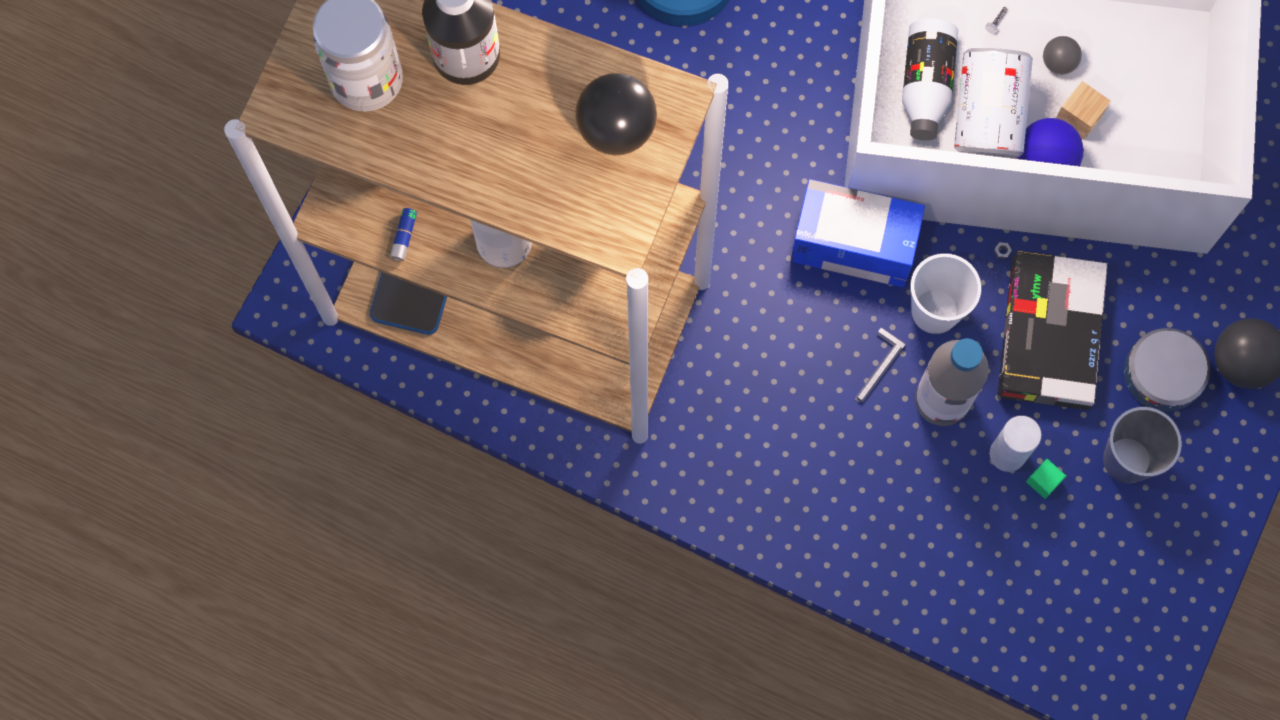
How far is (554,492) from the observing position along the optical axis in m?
3.00

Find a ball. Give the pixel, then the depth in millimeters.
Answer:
[616, 114], 1618 millimeters

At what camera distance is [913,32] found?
2.23 meters

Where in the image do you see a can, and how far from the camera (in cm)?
(993, 102), 214.1 cm

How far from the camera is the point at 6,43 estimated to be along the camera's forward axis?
10.501 feet

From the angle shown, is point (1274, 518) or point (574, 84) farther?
point (1274, 518)

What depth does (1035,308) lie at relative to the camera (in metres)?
2.16

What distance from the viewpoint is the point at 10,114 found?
3.17 m

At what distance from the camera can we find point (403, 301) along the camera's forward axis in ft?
7.15

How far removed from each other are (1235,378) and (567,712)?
1.18 m

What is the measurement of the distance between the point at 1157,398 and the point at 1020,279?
0.19m

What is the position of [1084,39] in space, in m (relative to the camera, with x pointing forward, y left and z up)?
(2.277, -0.500, 0.360)

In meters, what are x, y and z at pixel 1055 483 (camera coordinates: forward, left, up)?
(2.111, -0.433, -0.129)

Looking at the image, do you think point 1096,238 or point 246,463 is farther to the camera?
point 246,463

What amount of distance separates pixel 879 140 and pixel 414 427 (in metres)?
1.04

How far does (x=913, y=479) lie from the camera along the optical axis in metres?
2.14

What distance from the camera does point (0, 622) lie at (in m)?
2.95

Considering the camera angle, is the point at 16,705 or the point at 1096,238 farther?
the point at 16,705

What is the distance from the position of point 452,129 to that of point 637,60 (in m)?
0.17
